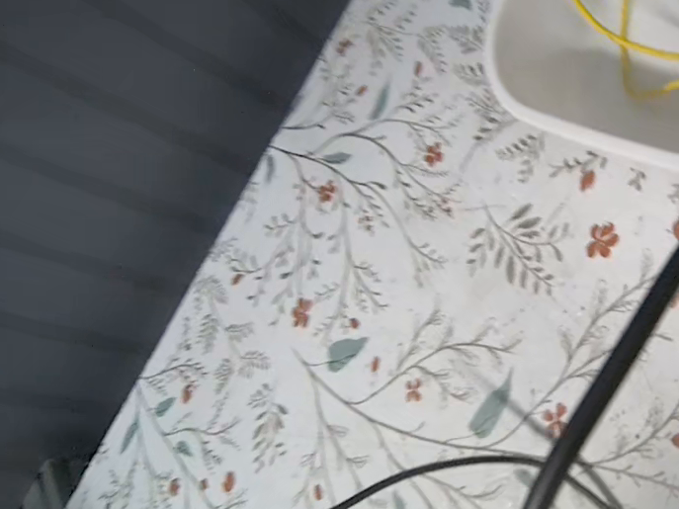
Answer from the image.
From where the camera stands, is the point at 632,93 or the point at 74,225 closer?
The point at 632,93.
